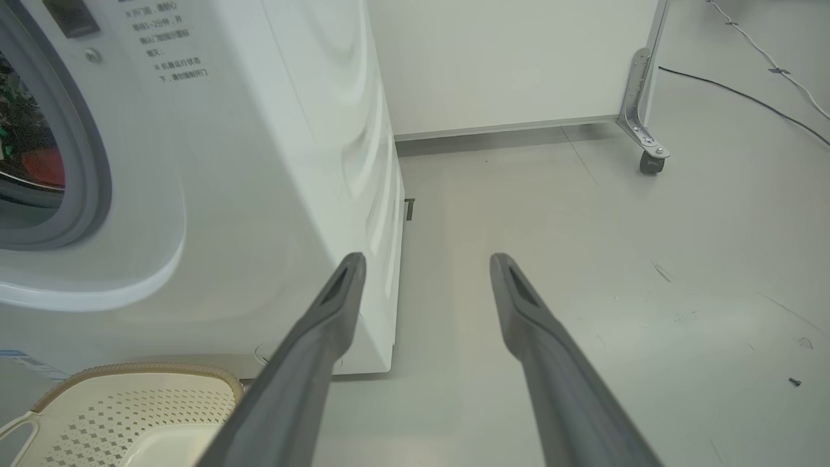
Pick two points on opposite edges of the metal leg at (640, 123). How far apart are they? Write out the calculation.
Physical span ≈ 23.2 cm
Opposite edges: (631, 68), (649, 172)
Span in pixels = √((649 − 631)² + (172 − 68)²) = 106 px
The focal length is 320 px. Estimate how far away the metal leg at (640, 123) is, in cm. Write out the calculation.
Distance = focal length × physical span ÷ span in pixels = 320 × 23.2 ÷ 106 = 70.0 cm
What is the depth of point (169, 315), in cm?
33.2
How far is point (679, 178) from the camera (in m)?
0.674
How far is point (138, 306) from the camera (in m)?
0.318
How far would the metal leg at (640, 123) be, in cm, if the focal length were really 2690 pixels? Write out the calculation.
Distance = focal length × physical span ÷ span in pixels = 2690 × 23.2 ÷ 106 = 588.8 cm
